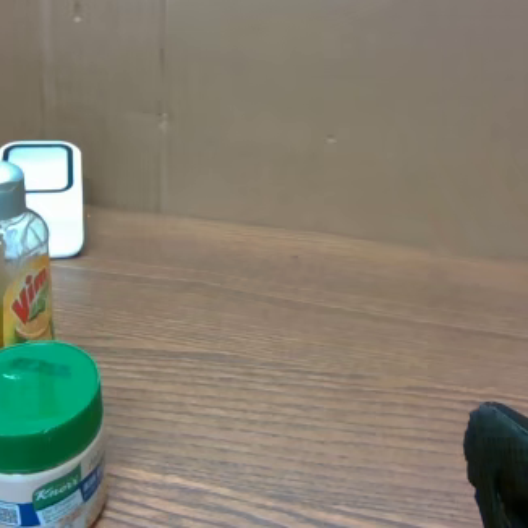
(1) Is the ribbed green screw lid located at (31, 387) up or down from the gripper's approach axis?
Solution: Down
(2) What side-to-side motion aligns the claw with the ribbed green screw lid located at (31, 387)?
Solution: Left by 8.7 centimeters
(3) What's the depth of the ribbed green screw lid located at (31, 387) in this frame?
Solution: 24.7 centimeters
